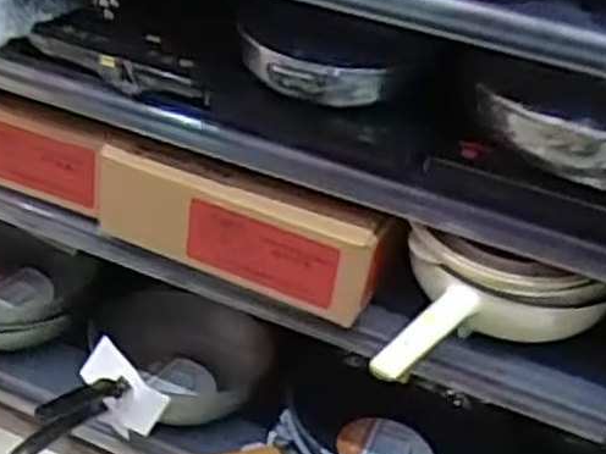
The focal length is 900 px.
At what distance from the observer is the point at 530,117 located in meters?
1.011

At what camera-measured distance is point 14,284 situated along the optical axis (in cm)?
171.1

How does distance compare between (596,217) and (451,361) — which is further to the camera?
(451,361)

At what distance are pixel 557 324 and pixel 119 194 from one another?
2.082 ft

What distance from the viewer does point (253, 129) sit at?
1.172m

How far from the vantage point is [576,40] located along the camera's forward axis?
956 millimetres

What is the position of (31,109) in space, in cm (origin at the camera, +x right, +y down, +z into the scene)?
(-40.5, -17.6, 131.7)

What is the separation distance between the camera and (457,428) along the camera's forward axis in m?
1.487

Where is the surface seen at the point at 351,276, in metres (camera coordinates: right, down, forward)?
(0.064, 0.066, 1.210)

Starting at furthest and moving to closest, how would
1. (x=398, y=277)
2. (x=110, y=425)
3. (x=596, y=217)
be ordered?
(x=110, y=425), (x=398, y=277), (x=596, y=217)

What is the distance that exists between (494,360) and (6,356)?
2.808 ft

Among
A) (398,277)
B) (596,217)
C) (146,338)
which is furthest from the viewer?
(146,338)

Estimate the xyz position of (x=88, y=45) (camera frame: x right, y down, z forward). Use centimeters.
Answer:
(-29.8, -25.3, 123.6)

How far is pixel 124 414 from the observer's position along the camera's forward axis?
57.08 inches

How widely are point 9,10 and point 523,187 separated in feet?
2.324

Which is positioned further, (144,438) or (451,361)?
(144,438)

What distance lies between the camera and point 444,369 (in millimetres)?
1231

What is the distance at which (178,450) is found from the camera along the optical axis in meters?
1.503

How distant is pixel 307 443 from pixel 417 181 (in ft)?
1.574

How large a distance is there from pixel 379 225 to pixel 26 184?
0.586 m

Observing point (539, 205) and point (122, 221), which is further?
point (122, 221)

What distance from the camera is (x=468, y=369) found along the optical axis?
122.6 cm

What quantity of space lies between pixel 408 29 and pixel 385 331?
1.420 ft
